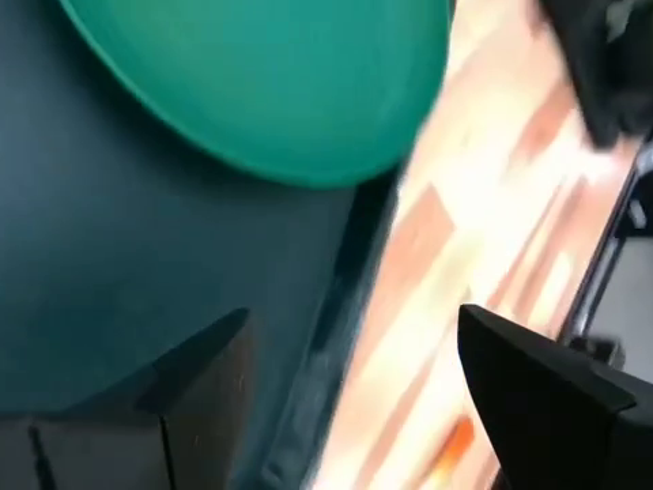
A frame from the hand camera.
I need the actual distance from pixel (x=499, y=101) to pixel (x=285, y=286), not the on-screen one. about 29.3 cm
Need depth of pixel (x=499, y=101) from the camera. about 42.4 cm
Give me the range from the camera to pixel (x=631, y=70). about 49.6 cm
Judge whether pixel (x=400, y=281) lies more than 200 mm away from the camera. yes
